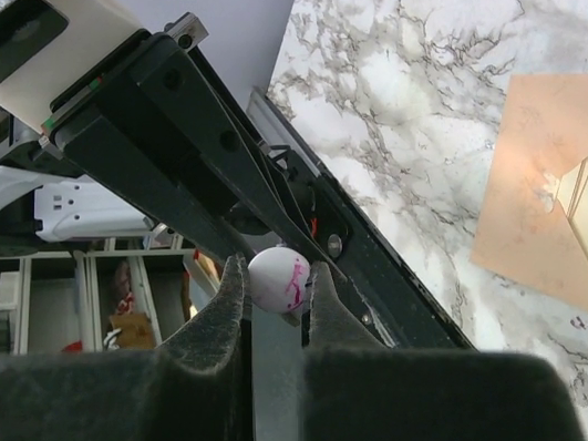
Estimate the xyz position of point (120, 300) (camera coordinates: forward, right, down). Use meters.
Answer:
(2.756, -1.089, 0.502)

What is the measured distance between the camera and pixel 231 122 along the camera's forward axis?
0.588 ft

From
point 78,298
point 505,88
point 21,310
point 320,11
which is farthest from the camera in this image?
point 78,298

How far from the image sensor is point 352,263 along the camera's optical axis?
531mm

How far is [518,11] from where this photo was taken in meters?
0.338

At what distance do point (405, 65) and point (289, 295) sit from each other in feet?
1.273

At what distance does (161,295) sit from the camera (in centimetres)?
280.7

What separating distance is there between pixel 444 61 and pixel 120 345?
2.258 meters

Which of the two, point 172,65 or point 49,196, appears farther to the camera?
point 49,196

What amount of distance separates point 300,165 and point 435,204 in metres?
0.255

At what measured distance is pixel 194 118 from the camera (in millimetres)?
170

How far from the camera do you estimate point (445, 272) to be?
0.407 metres

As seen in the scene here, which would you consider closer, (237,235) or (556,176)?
(237,235)

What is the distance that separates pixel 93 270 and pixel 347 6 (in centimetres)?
254.6

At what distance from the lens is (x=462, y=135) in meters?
0.389

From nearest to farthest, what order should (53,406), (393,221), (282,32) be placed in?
(53,406) < (393,221) < (282,32)

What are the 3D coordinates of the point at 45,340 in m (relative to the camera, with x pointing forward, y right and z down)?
(2.390, -1.346, 0.651)

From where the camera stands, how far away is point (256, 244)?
196mm

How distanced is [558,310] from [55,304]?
282.1 cm

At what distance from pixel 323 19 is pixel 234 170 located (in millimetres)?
486

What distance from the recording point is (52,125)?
161 millimetres

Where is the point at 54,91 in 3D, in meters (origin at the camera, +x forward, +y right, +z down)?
(0.162, -0.089, -0.048)

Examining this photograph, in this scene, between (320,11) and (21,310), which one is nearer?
(320,11)
